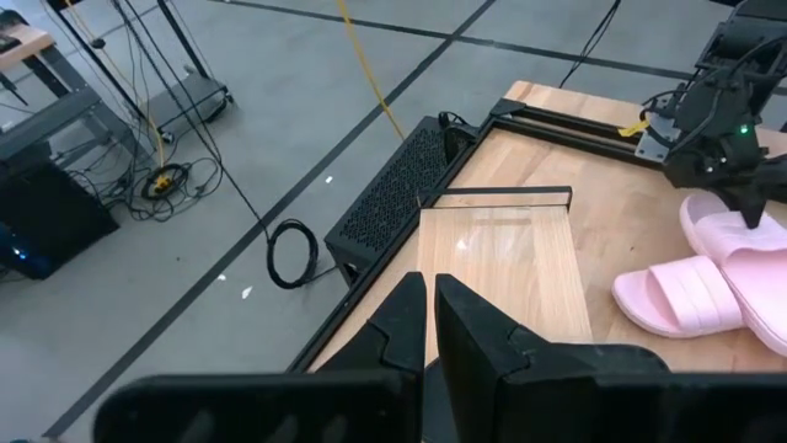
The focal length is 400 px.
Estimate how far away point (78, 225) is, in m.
2.062
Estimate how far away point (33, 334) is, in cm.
180.9
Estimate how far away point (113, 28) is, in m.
3.202
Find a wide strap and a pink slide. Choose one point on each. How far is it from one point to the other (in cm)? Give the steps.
Wide strap: at (701, 299), depth ~ 49.9 cm
Pink slide: at (676, 299), depth ~ 50.7 cm
Offset in the image plane ~ 2.6 cm
Depth offset = 50.7 - 49.9 = 0.8 cm
Distance = sqrt(offset in the image plane**2 + depth offset**2) = sqrt(2.6**2 + 0.8**2) = 2.7 cm
